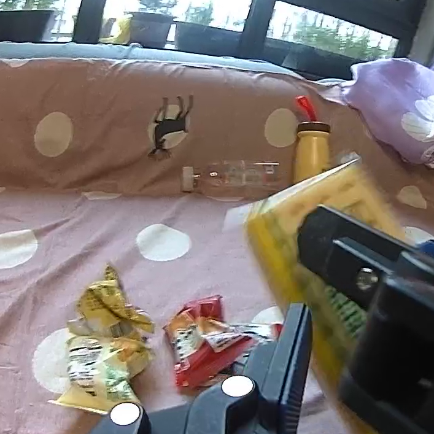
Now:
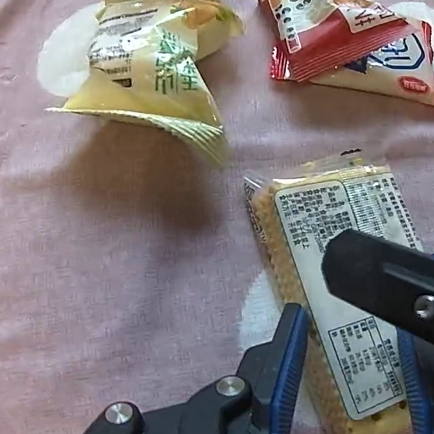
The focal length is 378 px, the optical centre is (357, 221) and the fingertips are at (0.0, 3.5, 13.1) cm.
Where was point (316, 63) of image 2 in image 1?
[199, 375]
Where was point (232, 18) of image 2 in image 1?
[147, 349]
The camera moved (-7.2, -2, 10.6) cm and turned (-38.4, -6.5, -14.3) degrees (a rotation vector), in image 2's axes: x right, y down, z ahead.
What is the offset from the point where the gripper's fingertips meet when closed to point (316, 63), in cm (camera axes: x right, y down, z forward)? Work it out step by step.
In image 1: (199, 375)
Lens distortion: too large to triangulate
Depth ~ 16.1 cm
Right of the camera ~ -1.9 cm
Down from the camera ~ -7.2 cm
Offset = (right, down, depth) - fingertips = (-1.9, -7.2, 16.1) - (0.0, 3.5, 13.1) = (-1.9, -10.7, 3.0) cm
Between the fingers? no
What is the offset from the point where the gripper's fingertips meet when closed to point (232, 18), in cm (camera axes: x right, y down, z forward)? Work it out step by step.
In image 1: (147, 349)
Lens distortion: too large to triangulate
Depth ~ 15.4 cm
Right of the camera ~ -5.9 cm
Down from the camera ~ -9.7 cm
Offset = (right, down, depth) - fingertips = (-5.9, -9.7, 15.4) - (0.0, 3.5, 13.1) = (-5.9, -13.2, 2.3) cm
Between the fingers? no
